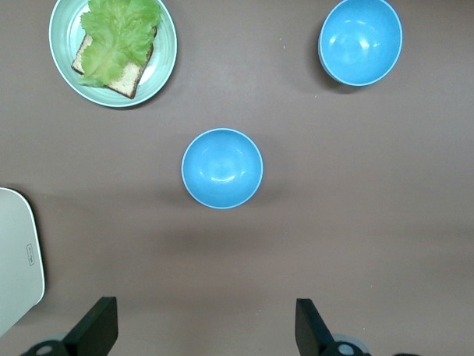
1. Give the along-axis distance from the fingertip plane to the blue bowl at (x=221, y=164).
15.1 inches
2. Aligning with the blue bowl at (x=221, y=164). Lateral correction? Vertical correction?
right: 0.0 inches, up: 3.0 inches
